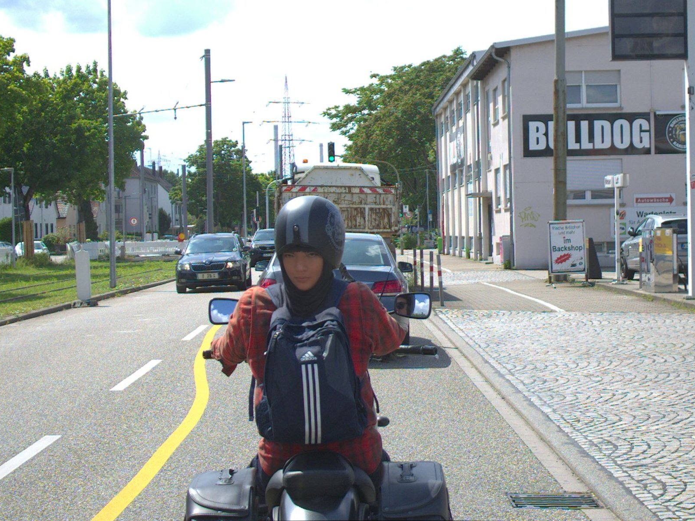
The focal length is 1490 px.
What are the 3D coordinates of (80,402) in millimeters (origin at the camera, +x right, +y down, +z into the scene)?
(-2370, 1253, 13270)

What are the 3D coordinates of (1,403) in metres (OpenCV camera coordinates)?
(-3.13, 1.28, 13.49)

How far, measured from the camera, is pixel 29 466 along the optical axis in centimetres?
974

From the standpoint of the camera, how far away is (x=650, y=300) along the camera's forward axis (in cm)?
2693

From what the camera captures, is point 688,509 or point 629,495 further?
point 629,495

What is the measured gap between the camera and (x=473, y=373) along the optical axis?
52.4 feet

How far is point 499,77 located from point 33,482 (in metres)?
50.0

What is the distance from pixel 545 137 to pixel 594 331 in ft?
95.9

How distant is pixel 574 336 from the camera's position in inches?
793

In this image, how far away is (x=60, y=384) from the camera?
49.3ft

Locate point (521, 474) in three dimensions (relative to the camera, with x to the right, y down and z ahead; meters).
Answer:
(1.11, 1.35, 9.46)

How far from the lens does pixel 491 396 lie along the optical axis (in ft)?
45.7

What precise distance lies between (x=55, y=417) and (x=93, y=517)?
433 centimetres

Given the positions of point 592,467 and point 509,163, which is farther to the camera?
point 509,163

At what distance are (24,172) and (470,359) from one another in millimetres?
58928

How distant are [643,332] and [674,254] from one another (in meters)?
11.9

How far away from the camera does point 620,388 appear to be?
13.8 meters

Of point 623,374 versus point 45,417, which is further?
point 623,374

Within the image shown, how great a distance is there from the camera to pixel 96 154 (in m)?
75.2

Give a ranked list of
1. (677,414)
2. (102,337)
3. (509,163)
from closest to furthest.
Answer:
1. (677,414)
2. (102,337)
3. (509,163)

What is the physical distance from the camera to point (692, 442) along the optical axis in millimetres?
10278

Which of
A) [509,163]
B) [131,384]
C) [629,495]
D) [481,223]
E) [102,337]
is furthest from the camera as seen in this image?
[481,223]

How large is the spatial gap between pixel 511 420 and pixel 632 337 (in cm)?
761
